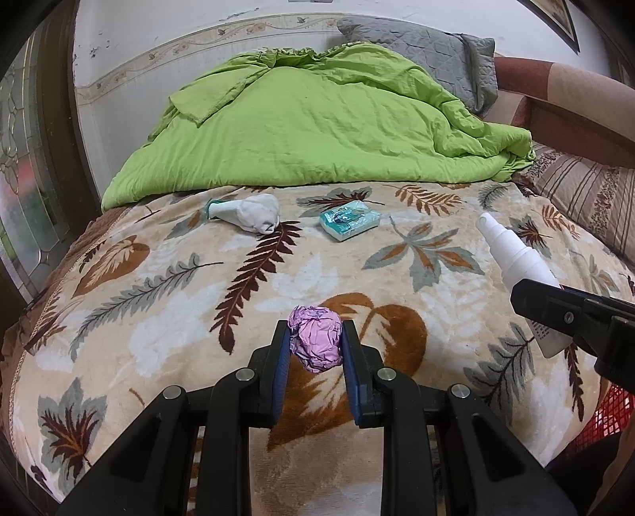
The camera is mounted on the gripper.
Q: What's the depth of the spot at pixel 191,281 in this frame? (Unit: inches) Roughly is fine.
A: 10 inches or so.
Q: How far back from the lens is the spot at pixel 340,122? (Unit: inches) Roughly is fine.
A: I'd say 21 inches.
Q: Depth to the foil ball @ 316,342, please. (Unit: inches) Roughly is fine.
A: Roughly 4 inches.
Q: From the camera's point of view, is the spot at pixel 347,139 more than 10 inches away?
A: yes
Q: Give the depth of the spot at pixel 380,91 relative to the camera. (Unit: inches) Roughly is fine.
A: That's 23 inches.
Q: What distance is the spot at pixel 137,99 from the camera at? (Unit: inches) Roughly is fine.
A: The camera is 24 inches from the spot at pixel 137,99.
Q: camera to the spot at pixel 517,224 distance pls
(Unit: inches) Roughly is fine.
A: Its depth is about 14 inches.
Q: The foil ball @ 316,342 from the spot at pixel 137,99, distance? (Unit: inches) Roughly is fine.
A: 44 inches
